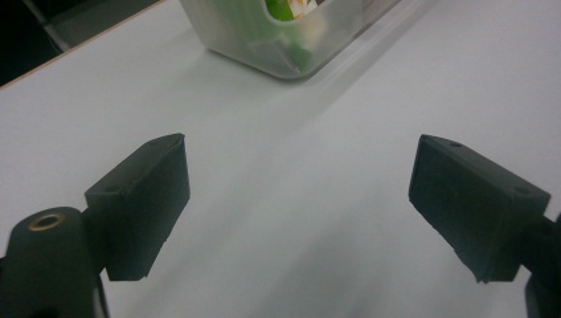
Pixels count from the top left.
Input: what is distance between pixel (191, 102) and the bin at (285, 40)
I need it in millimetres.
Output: 92 mm
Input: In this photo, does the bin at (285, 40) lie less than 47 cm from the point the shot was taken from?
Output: Yes
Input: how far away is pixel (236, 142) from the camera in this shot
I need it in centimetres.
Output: 19.4 cm
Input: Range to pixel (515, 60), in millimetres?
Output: 196 mm
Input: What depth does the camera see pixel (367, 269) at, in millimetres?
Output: 129 mm
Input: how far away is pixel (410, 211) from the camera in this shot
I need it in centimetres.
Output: 14.2 cm
